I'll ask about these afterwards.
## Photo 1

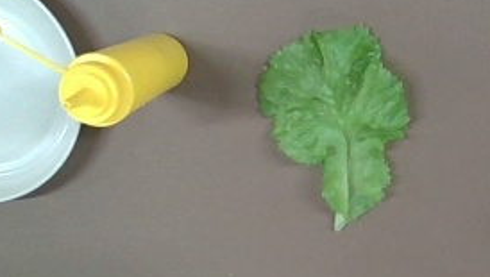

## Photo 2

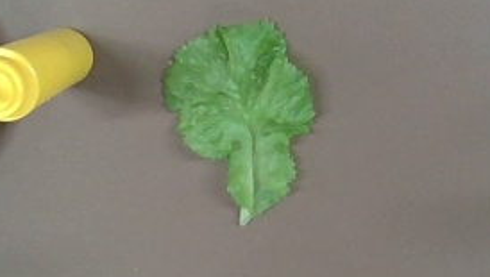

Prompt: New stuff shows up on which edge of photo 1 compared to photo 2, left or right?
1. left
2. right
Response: 1.

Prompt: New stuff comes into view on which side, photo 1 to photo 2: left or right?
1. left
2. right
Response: 2.

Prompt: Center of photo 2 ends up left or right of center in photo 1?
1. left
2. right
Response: 2.

